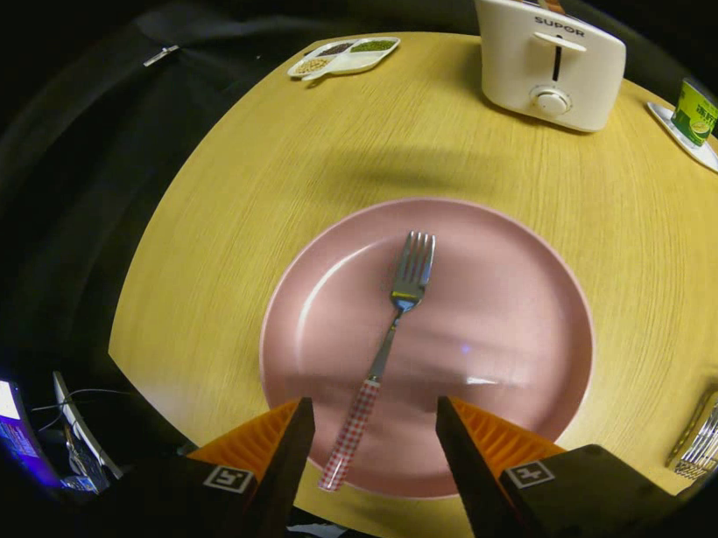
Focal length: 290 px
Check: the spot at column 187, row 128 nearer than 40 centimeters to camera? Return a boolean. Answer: false
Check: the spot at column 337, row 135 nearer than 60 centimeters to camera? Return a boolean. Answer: true
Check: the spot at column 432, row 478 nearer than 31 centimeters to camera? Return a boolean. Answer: true
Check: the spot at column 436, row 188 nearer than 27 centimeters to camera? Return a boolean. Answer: true
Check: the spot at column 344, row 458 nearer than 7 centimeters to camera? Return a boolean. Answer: false
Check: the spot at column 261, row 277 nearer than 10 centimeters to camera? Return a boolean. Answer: false
